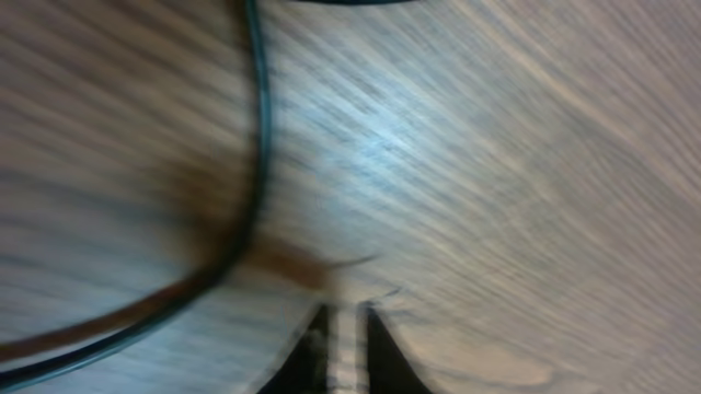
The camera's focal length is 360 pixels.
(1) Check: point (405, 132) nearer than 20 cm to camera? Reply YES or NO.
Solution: YES.
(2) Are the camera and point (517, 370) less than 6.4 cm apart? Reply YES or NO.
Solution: NO.
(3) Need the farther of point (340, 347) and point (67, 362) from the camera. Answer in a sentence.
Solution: The farther one is point (340, 347).
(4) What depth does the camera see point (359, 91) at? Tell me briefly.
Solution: Roughly 9.2 cm.
